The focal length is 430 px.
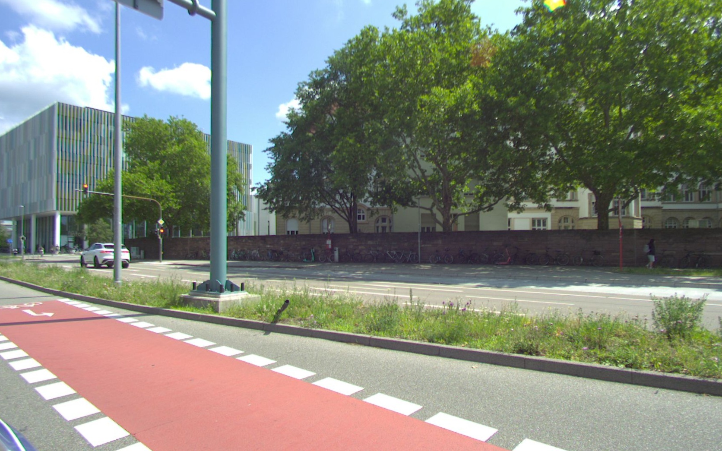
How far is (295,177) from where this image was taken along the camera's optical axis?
30675 millimetres

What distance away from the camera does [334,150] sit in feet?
99.4

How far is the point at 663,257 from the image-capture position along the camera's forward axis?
24.6 meters

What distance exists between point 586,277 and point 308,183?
18.2 m

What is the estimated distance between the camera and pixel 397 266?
29.5 m

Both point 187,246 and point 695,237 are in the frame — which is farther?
point 187,246

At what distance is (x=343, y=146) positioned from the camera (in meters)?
26.4

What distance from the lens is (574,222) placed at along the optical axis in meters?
54.4

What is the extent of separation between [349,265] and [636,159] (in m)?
19.0

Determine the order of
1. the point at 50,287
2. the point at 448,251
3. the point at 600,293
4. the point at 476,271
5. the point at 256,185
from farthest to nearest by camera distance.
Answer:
the point at 256,185 → the point at 448,251 → the point at 476,271 → the point at 600,293 → the point at 50,287

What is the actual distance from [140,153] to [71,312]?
153 ft

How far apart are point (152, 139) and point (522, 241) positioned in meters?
40.4

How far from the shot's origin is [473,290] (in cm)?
1530

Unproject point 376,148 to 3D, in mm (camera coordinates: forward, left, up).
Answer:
(25615, -949, 4430)

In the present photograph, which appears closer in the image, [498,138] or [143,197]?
[498,138]

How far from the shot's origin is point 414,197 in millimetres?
32282

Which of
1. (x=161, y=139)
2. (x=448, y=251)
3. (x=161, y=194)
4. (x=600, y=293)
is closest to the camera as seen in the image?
(x=600, y=293)

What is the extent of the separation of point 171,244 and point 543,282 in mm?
39705

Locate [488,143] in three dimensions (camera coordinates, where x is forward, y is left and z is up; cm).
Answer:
(2538, -748, 465)

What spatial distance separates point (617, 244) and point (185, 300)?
2515 cm

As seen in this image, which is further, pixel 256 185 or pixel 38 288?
pixel 256 185

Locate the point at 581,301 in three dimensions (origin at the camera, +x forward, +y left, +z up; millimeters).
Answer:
(11493, -5909, -1987)

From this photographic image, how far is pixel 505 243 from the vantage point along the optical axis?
28.1 m
